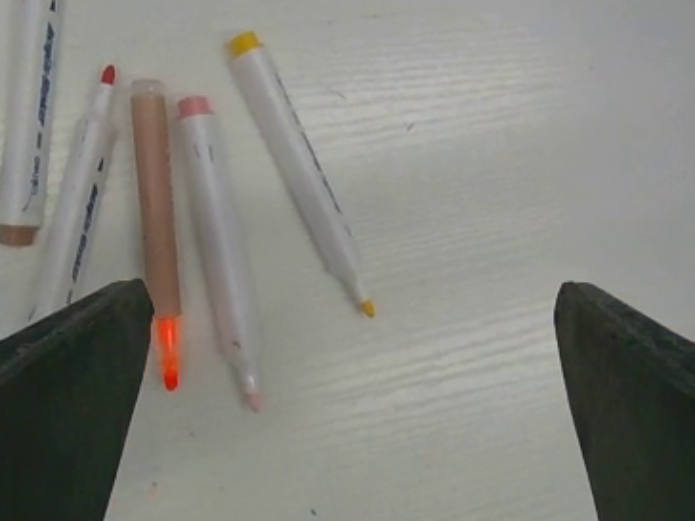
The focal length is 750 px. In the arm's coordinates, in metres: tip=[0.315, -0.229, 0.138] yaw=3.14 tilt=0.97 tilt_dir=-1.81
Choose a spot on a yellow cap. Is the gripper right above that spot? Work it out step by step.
Yellow cap: at (247, 41)
Where the gripper would land: (255, 275)
Gap right in the image: about -0.004 m
Gap up in the image: about 0.082 m
Image right, in the arm's axes = (cos(yaw), sin(yaw)) = (cos(3.14), sin(3.14)) = (-1.000, 0.002)
Image up, in the arm's axes = (-sin(yaw), cos(yaw)) = (-0.002, -1.000)
Move = gap right * image right + gap up * image up = -0.004 * (-1.000, 0.002) + 0.082 * (-0.002, -1.000) = (0.004, -0.082) m
Target = tip + move = (0.315, -0.229) + (0.004, -0.082) = (0.319, -0.311) m
Length of the move = sqrt(0.004^2 + (-0.082)^2) = 0.082 m
Lined up (within 0.02 m)? 0.082 >= 0.02, so no
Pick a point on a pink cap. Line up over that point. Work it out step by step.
Pink cap: at (195, 104)
Where the gripper would land: (255, 275)
Gap right in the image: about -0.022 m
Gap up in the image: about 0.059 m
Image right, in the arm's axes = (cos(yaw), sin(yaw)) = (cos(3.14), sin(3.14)) = (-1.000, 0.002)
Image up, in the arm's axes = (-sin(yaw), cos(yaw)) = (-0.002, -1.000)
Move = gap right * image right + gap up * image up = -0.022 * (-1.000, 0.002) + 0.059 * (-0.002, -1.000) = (0.022, -0.059) m
Target = tip + move = (0.315, -0.229) + (0.022, -0.059) = (0.337, -0.288) m
Length of the move = sqrt(0.022^2 + (-0.059)^2) = 0.063 m
Lined up to begin with (within 0.02 m)? 0.063 >= 0.02, so no
